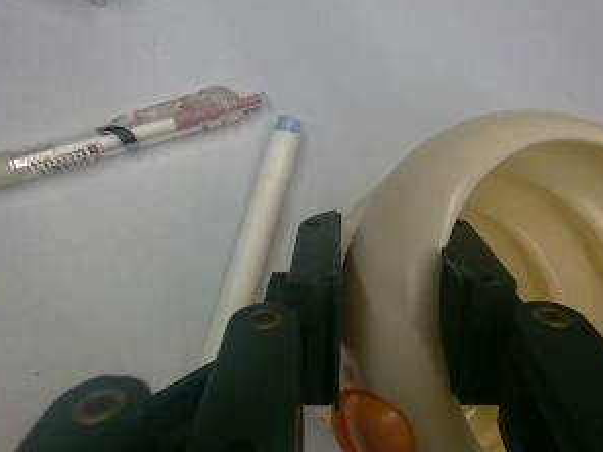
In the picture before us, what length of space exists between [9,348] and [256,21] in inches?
6.39

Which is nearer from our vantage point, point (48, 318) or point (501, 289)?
point (501, 289)

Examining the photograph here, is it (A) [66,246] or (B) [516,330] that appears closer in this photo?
(B) [516,330]

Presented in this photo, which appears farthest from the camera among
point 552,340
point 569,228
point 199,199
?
point 199,199

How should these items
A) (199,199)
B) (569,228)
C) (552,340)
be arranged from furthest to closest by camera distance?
(199,199), (569,228), (552,340)

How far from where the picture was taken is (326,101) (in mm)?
197

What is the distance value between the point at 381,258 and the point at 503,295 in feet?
0.084

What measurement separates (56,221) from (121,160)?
3.3 centimetres

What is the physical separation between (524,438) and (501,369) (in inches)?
0.46

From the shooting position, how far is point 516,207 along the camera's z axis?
0.159 m

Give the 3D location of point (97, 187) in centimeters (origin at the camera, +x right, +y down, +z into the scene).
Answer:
(-7.9, -1.5, 17.8)

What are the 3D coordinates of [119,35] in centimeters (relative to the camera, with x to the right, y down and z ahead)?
(-7.6, -8.0, 19.2)

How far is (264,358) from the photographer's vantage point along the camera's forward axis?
0.206ft

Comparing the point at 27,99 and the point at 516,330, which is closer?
the point at 516,330

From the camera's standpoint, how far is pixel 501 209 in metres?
0.162

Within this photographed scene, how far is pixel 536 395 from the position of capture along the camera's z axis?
2.32 inches

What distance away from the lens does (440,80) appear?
0.206m

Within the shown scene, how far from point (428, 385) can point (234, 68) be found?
15.9 cm

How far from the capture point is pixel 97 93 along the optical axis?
0.611 ft

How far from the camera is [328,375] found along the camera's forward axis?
0.077 metres

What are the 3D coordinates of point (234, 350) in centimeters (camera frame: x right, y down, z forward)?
(-1.0, 1.8, 6.5)

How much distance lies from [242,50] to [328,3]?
0.048m

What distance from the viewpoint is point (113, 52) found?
0.190 meters
